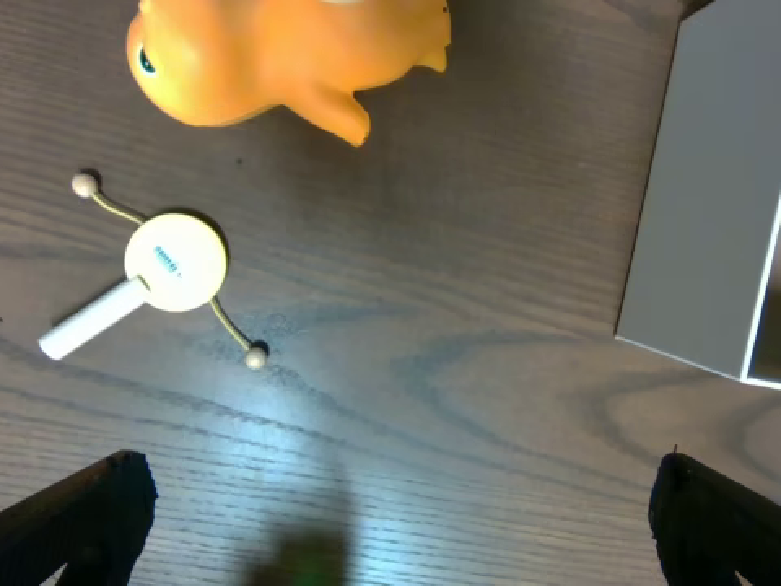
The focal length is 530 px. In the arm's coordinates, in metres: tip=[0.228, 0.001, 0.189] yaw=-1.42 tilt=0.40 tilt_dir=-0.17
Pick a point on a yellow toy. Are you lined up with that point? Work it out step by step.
Yellow toy: pixel (233, 57)
Where the gripper would land: (343, 327)
Gap right in the image ≈ -0.049 m
Gap up in the image ≈ 0.120 m
Image right, in the arm's axes = (cos(yaw), sin(yaw)) = (cos(-1.42), sin(-1.42)) = (0.150, -0.989)
Image up, in the arm's axes = (-sin(yaw), cos(yaw)) = (0.989, 0.150)
Move = gap right · image right + gap up · image up = -0.049 · (0.150, -0.989) + 0.120 · (0.989, 0.150) = (0.111, 0.066) m
New position = tip + move = (0.228, 0.001) + (0.111, 0.066) = (0.339, 0.067) m
Distance to move = √(0.111² + 0.066²) = 0.129 m
Lined up (within 0.02 m)? 0.129 ≥ 0.02, so no
